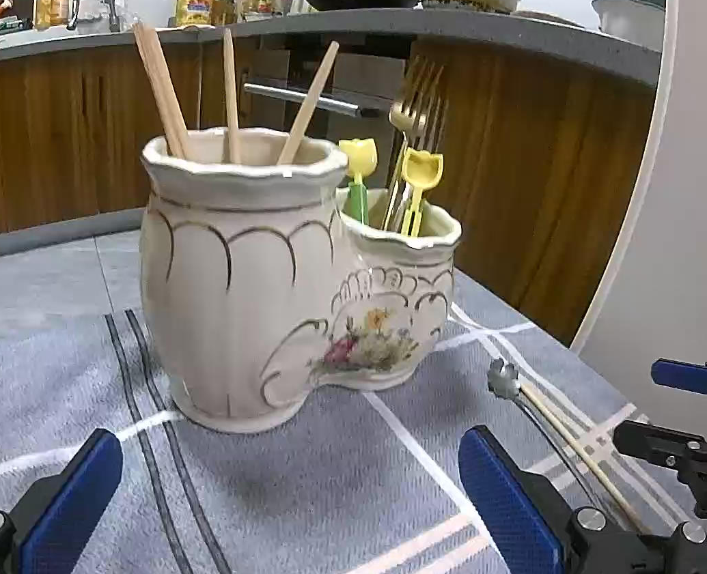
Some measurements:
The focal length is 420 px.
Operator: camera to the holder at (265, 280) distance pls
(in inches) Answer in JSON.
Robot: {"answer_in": 5.8}
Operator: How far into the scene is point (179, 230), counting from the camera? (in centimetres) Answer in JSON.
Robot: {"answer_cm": 14.1}
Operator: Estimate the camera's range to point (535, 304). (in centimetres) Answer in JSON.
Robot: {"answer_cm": 52.6}
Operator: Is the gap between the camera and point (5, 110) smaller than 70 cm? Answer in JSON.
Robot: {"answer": false}
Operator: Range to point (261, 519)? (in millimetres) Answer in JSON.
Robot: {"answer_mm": 156}
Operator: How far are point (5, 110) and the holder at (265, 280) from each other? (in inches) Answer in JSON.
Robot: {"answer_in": 58.5}
